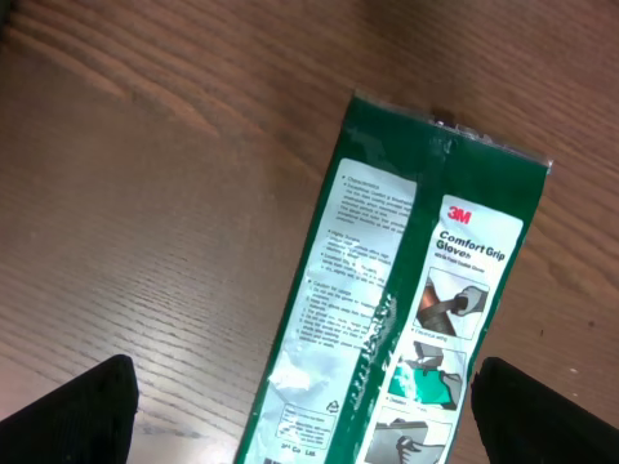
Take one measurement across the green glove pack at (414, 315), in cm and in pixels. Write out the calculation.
Physical span ≈ 13.3 cm
Edges: (294, 278), (482, 337)
Span in pixels = √((482 - 294)² + (337 - 278)²) = 197 px
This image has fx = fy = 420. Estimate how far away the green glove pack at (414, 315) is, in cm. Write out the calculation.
Depth = focal length · physical span / span in pixels = 420 · 13.3 / 197 = 28.4 cm
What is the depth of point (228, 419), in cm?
27.2
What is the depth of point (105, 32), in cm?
25.2
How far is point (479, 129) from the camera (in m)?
0.280
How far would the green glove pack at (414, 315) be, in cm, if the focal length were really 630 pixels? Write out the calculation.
Depth = focal length · physical span / span in pixels = 630 · 13.3 / 197 = 42.5 cm
